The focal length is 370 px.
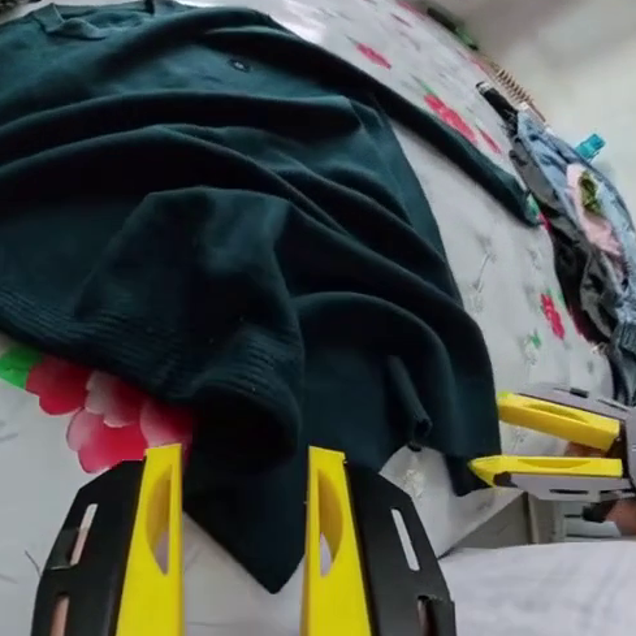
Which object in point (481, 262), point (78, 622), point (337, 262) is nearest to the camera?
point (78, 622)

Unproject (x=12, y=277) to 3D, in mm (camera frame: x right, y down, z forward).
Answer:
(-160, -36, 160)

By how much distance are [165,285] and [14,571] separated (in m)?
0.16

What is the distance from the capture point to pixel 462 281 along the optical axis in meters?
0.40

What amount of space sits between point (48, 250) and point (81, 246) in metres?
0.02

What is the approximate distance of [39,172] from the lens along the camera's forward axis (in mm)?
183

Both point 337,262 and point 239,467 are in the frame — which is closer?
point 239,467

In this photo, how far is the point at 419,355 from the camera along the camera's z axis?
0.850 feet

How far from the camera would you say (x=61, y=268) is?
17.3 cm

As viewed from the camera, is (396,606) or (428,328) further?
(428,328)

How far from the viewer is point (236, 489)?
171mm

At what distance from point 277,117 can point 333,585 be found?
1.118 feet

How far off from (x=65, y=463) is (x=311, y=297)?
0.568ft

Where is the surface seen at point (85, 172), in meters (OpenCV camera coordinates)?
(-0.135, -0.101, 0.198)

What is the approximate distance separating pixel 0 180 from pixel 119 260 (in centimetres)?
10.5

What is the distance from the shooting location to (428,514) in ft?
0.79

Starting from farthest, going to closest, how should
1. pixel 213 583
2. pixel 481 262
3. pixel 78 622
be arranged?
pixel 481 262, pixel 213 583, pixel 78 622

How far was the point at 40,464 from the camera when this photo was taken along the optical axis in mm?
134

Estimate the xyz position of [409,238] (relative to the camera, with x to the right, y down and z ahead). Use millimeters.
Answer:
(73, -66, 303)

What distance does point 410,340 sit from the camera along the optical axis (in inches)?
10.16

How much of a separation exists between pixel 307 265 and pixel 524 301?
1.258 feet

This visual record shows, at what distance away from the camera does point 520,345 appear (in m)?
0.43

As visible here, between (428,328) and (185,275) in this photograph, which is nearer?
(185,275)
